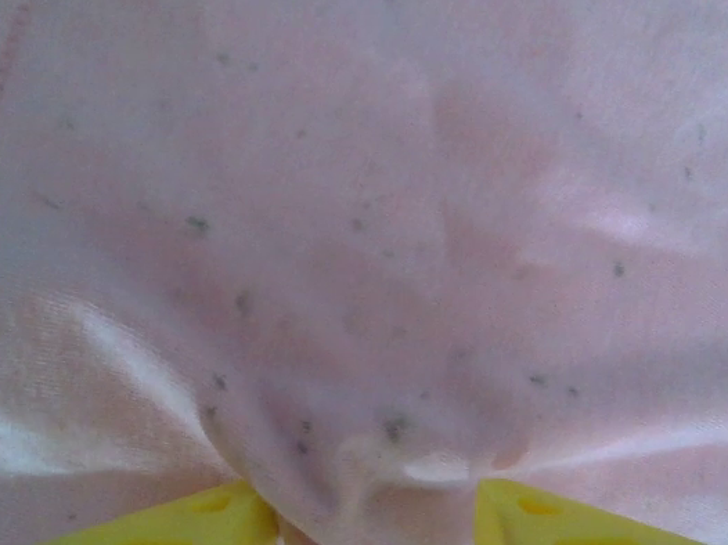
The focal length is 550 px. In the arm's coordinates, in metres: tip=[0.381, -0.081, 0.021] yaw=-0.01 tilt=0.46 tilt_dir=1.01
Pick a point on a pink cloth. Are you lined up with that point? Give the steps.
Pink cloth: at (360, 242)
Going straight down, the gripper lands at: (369, 503)
Offset right in the image ≈ 0.000 m
Offset up in the image ≈ 0.046 m
Image right, in the arm's axes = (cos(yaw), sin(yaw)) = (cos(-0.01), sin(-0.01)) = (1.000, -0.010)
Image up, in the arm's axes = (-sin(yaw), cos(yaw)) = (0.010, 1.000)
Move = offset right × image right + offset up × image up = 0.000 × (1.000, -0.010) + 0.046 × (0.010, 1.000) = (0.000, 0.046) m
Goal = tip + move = (0.381, -0.081) + (0.000, 0.046) = (0.381, -0.035) m
Length of the move = √(0.000² + 0.046²) = 0.046 m
Lined up (within 0.02 m)? 0.046 ≥ 0.02, so no
